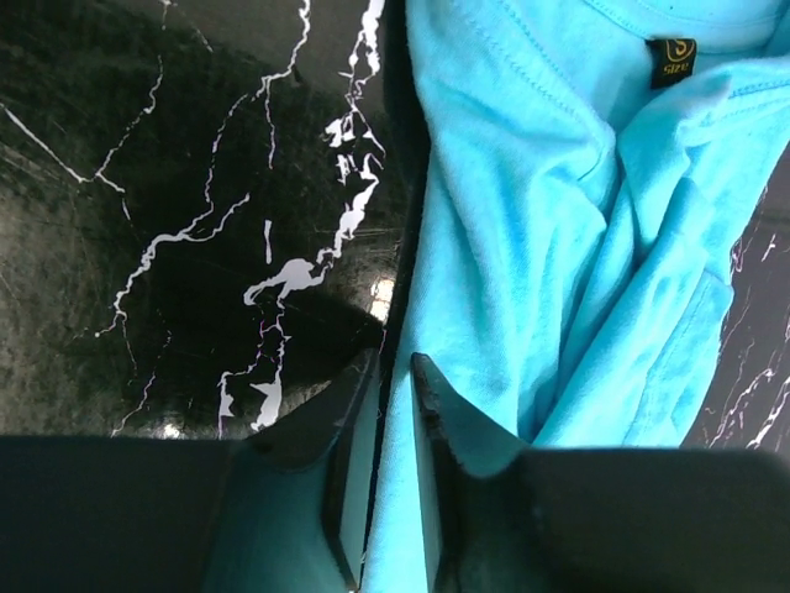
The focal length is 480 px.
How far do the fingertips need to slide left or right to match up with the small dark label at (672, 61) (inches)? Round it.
4 in to the right
